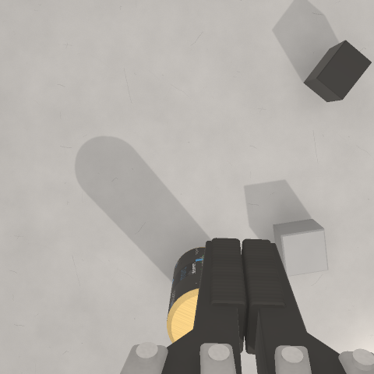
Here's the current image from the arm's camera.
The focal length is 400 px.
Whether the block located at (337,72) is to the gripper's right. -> Yes.
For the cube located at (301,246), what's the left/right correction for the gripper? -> 8.0 centimeters to the right.
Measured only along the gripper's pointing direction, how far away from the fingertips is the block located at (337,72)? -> Approx. 28.3 centimeters.
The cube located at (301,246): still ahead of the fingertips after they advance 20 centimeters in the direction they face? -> Yes.
